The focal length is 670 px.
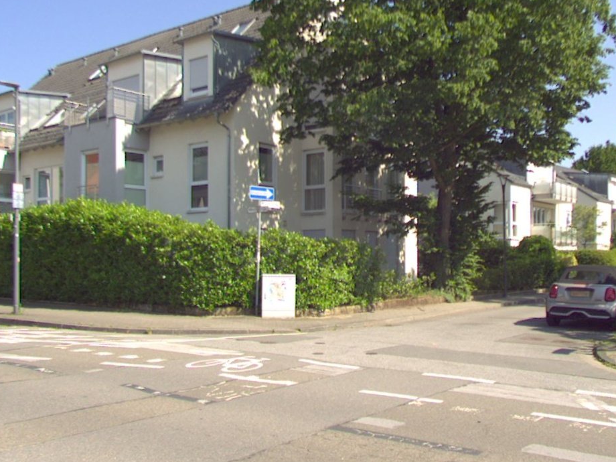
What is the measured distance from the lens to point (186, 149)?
2426cm

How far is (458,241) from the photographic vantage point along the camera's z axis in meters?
22.6

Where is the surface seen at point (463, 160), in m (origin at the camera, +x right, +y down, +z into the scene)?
(5.22, -2.31, 22.20)

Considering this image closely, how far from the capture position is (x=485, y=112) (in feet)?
52.6

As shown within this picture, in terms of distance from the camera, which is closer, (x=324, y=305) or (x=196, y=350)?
(x=196, y=350)

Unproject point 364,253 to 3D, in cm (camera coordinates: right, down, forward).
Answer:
(154, 59, 1802)

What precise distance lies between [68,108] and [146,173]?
362 inches

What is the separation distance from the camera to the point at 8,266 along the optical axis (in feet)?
69.6

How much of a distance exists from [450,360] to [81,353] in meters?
5.93

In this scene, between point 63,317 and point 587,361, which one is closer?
point 587,361

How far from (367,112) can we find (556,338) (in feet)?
22.6

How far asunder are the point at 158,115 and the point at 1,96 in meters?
11.8

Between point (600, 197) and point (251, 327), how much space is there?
50493 millimetres

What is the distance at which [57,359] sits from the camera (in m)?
10.3

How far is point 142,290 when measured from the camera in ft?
56.8

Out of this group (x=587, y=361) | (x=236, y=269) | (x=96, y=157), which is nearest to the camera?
(x=587, y=361)

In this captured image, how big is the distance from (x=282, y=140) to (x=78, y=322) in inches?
316

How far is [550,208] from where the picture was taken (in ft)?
154

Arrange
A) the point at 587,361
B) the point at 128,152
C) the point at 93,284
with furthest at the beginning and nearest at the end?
1. the point at 128,152
2. the point at 93,284
3. the point at 587,361

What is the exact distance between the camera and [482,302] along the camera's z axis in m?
23.7

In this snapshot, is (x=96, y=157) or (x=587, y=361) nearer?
(x=587, y=361)

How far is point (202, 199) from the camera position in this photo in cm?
2388

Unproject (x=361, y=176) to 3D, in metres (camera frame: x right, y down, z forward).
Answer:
(2.11, -2.04, 25.85)
